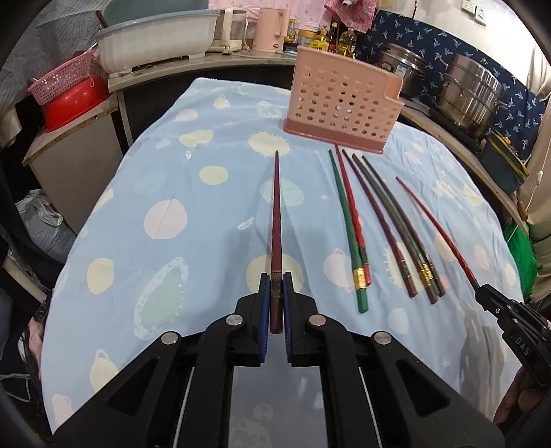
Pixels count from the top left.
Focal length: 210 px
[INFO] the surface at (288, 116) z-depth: 31.5 cm
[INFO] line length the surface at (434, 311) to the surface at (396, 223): 11.4 cm
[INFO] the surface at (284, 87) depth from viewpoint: 86.3 cm
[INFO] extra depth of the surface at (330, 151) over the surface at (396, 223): 7.6 cm
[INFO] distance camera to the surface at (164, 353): 4.9 cm
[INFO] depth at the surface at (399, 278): 18.1 cm
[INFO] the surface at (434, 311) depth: 16.0 cm
